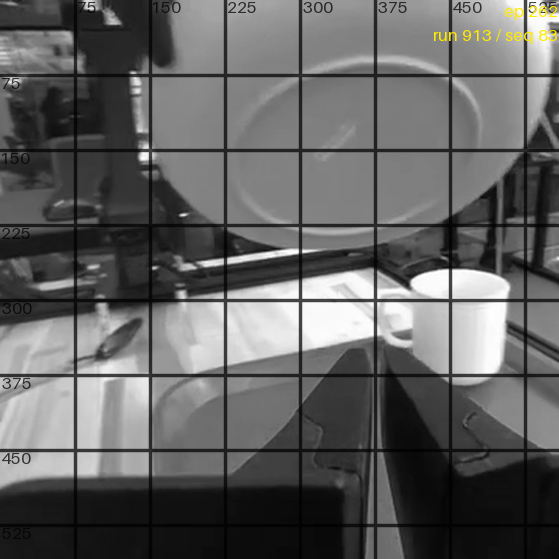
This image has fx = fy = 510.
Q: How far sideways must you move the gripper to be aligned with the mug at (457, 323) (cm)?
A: About 10.9 cm right, I think.
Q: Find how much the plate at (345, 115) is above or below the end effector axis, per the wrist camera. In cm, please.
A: Looks like 4.3 cm up.
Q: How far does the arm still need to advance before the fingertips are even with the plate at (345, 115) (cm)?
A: The plate at (345, 115): 19.2 cm.
